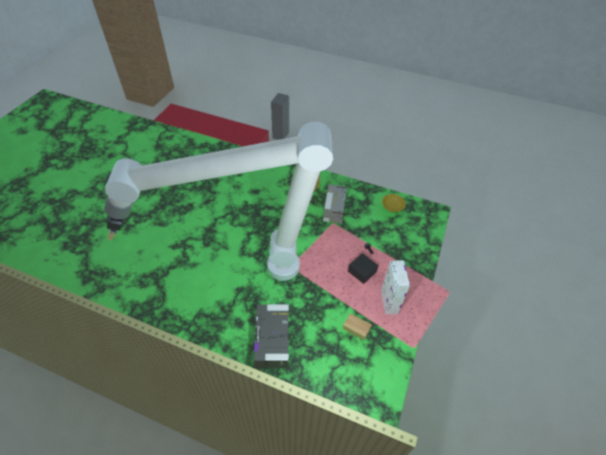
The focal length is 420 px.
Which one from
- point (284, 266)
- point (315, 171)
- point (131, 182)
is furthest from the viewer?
point (284, 266)

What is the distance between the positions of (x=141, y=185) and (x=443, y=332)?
1.822 m

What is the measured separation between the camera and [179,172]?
1050 mm

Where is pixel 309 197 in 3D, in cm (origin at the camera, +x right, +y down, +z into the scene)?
(1.6, -7.9, 111.1)

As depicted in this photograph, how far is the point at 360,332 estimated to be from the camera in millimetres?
1231

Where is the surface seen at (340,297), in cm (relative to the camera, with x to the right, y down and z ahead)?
(11.8, 22.0, 133.6)

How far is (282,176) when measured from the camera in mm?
1678

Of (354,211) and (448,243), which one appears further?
(448,243)

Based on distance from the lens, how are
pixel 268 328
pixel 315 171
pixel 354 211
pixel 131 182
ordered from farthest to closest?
pixel 354 211 > pixel 268 328 > pixel 131 182 > pixel 315 171

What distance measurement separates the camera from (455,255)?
2624mm

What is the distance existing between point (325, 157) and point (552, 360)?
1.953m

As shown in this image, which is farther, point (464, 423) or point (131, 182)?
point (464, 423)

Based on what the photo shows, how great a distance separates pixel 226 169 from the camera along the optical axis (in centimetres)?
103.0

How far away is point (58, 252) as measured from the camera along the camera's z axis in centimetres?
142.1

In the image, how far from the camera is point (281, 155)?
995mm

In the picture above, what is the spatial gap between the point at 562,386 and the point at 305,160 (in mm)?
1975

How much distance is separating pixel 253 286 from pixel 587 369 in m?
1.907

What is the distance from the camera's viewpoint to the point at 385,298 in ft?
4.232

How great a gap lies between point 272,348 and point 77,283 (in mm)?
679

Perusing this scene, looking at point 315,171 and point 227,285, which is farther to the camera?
point 227,285

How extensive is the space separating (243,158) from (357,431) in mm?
666

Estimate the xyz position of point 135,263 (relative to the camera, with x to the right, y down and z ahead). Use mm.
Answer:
(-555, 118, 1401)

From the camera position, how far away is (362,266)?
1.361 m
